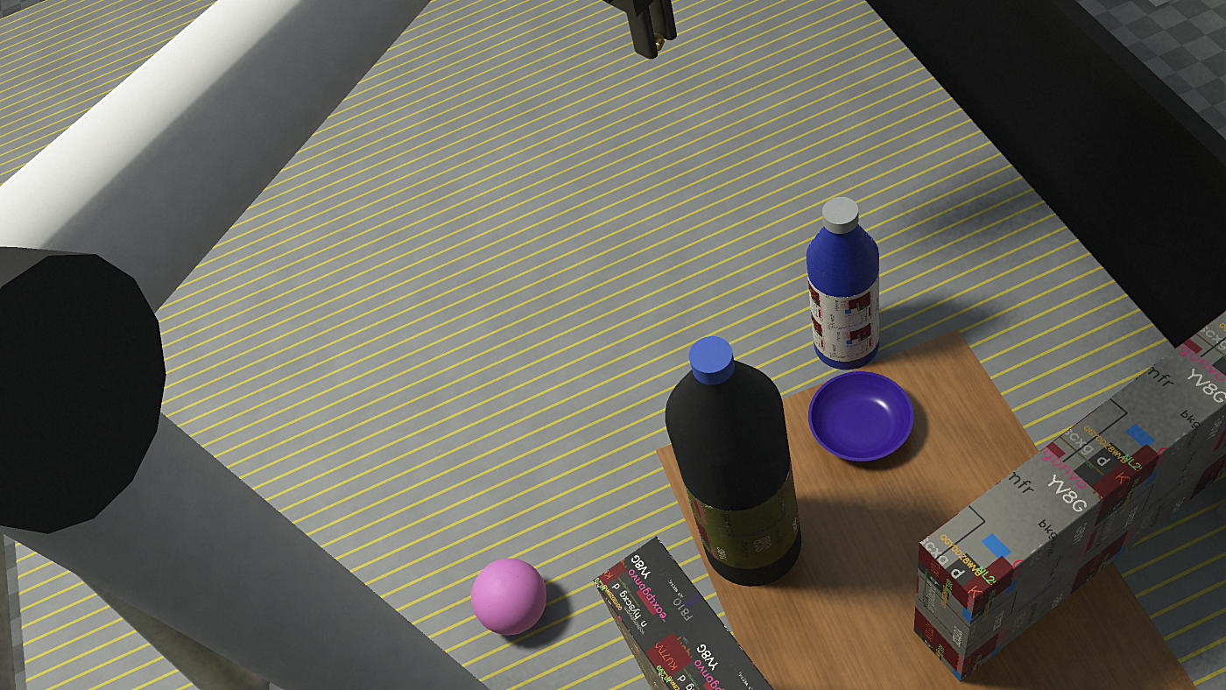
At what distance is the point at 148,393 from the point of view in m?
0.328

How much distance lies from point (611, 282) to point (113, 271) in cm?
93.6

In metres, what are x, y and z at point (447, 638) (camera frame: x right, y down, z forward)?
(-0.151, 0.267, 1.044)

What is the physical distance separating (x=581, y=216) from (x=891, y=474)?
1.519ft

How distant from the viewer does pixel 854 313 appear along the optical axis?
104.1cm

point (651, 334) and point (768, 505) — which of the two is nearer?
point (768, 505)

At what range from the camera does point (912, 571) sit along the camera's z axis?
39.19 inches

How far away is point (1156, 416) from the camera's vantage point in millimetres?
835

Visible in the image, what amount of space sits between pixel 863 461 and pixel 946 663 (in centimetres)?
20.0

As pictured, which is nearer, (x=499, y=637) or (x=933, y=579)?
(x=933, y=579)

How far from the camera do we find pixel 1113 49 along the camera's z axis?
1.137 metres

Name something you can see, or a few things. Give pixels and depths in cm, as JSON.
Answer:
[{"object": "bowl", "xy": [861, 416], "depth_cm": 108.3}, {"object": "bottle", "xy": [736, 465], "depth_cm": 82.8}]

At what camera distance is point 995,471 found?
1.032 meters

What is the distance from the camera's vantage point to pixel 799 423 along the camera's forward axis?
1097mm

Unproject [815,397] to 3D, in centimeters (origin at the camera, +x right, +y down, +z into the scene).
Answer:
(19.1, 5.0, 108.3)

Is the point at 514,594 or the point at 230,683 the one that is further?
the point at 514,594

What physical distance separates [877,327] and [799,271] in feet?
0.443

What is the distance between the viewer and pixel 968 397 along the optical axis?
1.077 metres
